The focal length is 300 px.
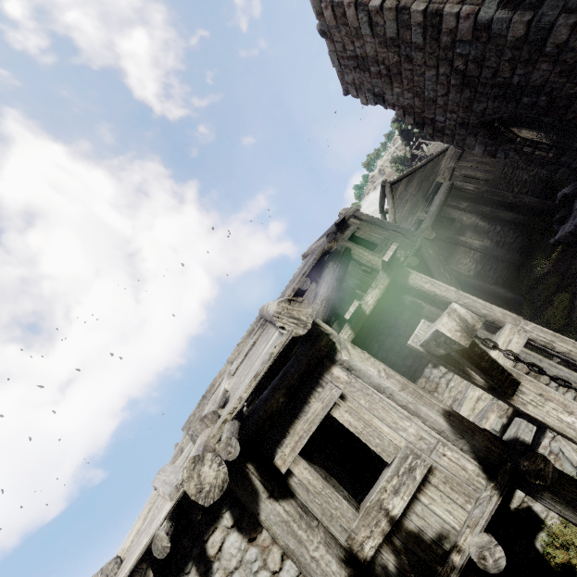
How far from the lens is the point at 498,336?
5994 millimetres

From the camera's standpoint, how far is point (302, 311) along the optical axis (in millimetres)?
4099

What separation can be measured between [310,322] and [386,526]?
2529 millimetres

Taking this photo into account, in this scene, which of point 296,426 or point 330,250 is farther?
point 330,250

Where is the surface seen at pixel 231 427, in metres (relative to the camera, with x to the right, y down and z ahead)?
(-0.71, 1.72, 3.66)

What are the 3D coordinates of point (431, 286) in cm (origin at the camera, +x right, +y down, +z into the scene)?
(323, -4, 672)

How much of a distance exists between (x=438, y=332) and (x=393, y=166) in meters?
67.2

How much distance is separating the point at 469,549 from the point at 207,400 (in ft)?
24.5

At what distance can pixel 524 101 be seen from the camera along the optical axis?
879 cm

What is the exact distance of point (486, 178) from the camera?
17.3 metres

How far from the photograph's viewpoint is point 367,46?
9.87 meters

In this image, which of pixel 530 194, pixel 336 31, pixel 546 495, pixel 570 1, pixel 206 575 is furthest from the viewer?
pixel 530 194

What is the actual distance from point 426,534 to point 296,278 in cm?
616

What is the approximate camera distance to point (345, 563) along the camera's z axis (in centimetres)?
340

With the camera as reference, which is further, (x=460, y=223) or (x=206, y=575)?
(x=460, y=223)

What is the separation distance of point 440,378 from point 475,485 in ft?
16.2

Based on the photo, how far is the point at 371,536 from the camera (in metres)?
3.48

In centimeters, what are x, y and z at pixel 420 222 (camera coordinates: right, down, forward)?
(716, -359, 1617)

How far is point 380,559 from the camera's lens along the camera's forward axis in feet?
11.3

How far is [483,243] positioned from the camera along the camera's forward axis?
52.9 ft

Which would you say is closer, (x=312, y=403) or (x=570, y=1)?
(x=312, y=403)

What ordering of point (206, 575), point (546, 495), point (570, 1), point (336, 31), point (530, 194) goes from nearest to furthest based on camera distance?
1. point (546, 495)
2. point (206, 575)
3. point (570, 1)
4. point (336, 31)
5. point (530, 194)

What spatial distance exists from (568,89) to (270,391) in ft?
35.1
